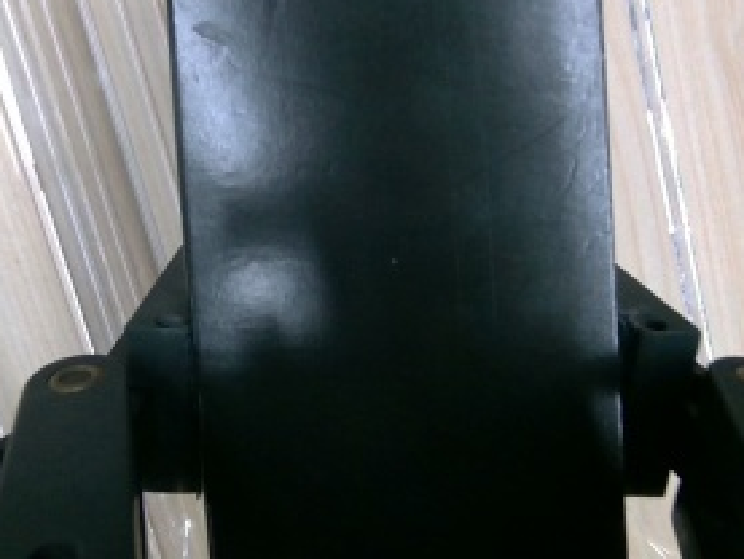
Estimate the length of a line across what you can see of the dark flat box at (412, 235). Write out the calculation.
Physical size ~ 5.0 cm
Edges: (188, 248), (612, 224)
Apparent size = sqrt((612 - 188)**2 + (248 - 224)**2) = 425 px
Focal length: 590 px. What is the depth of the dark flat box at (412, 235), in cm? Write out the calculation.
Depth = focal length * physical size / apparent size = 590 * 5.0 / 425 = 6.9 cm
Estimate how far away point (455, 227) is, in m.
0.068
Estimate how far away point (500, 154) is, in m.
0.068
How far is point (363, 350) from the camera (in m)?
0.069
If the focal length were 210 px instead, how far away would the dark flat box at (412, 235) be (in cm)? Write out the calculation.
Depth = focal length * physical size / apparent size = 210 * 5.0 / 425 = 2.5 cm
